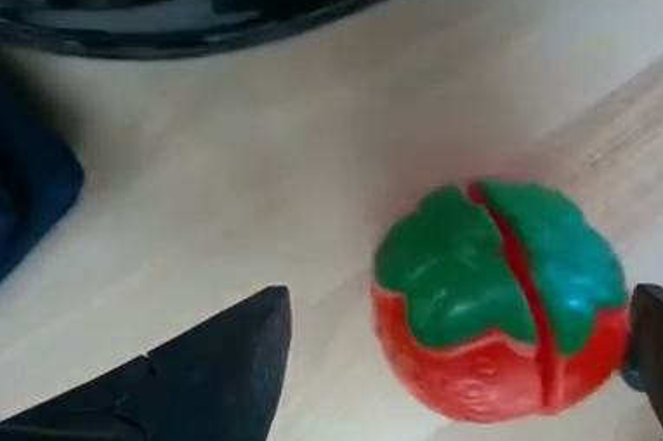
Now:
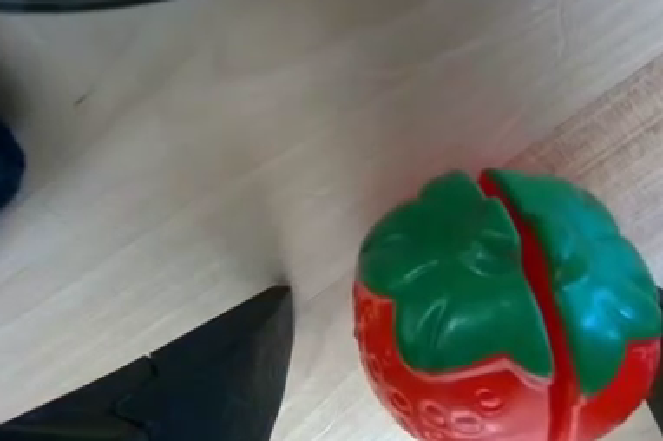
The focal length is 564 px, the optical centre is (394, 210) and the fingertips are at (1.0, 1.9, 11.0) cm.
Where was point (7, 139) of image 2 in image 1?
[70, 158]
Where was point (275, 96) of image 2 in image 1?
[296, 126]
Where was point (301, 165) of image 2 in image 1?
[318, 185]
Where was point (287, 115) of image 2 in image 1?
[307, 142]
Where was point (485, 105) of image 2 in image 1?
[479, 127]
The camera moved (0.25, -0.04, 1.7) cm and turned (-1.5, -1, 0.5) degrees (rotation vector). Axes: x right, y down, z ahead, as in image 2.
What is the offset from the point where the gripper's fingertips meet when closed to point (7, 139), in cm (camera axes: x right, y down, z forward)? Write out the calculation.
Same point in image 1: (70, 158)
Lens distortion: small
With the camera's turn undone = (70, 158) rotated by (1.5, 1, -0.5) degrees = (82, 146)
Shift in x = 82 - 7 = 75 px
Pixels from centre = 82 - 394 = -312 px
Depth = (focal length * move right - pixels from centre * move ahead) / shift = (564 * 0.25 - (-312) * 1.7) / 75 = (141 - (-530.4)) / 75 = 671.4 / 75 = 9.0 cm
Right of the camera = (x - centre x) * depth / focal length = (7 - 394) * 9.0 / 564 = -6.2 cm
Down from the camera = (y - centre y) * depth / focal length = (139 - 210) * 9.0 / 564 = -1.1 cm
From the fingertips = (right, down, depth) - fingertips = (-6.2, -1.1, 9.0) - (1.0, 1.9, 11.0) = (-7.2, -3.0, -2.0) cm
Would the fingertips close on that exact spot? no
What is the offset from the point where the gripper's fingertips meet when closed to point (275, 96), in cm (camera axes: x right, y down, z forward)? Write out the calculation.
Same point in image 1: (296, 126)
Lens distortion: small
With the camera's turn undone = (296, 126) rotated by (1.5, 1, -0.5) degrees = (305, 112)
Shift in x = 305 - 275 = 30 px
Pixels from centre = 305 - 394 = -89 px
Depth = (focal length * move right - pixels from centre * move ahead) / shift = (564 * 0.25 - (-89) * 1.7) / 30 = (141 - (-151.3)) / 30 = 292.3 / 30 = 9.7 cm
Right of the camera = (x - centre x) * depth / focal length = (275 - 394) * 9.7 / 564 = -2.0 cm
Down from the camera = (y - centre y) * depth / focal length = (96 - 210) * 9.7 / 564 = -2.0 cm
From the fingertips = (right, down, depth) - fingertips = (-2.0, -2.0, 9.7) - (1.0, 1.9, 11.0) = (-3.0, -3.9, -1.3) cm
Would the fingertips close on that exact spot? no
